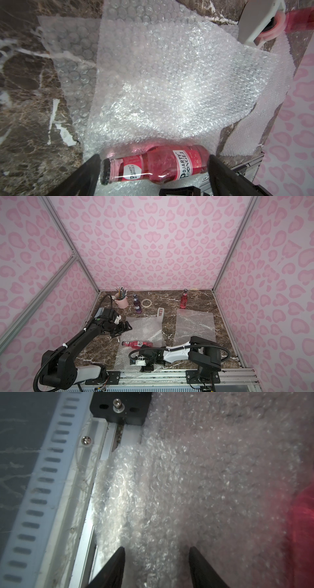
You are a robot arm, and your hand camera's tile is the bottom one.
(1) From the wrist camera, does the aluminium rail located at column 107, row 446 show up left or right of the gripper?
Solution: left
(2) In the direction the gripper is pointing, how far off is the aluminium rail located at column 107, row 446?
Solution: 6.9 centimetres
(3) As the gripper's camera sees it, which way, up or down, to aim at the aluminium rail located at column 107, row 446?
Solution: up
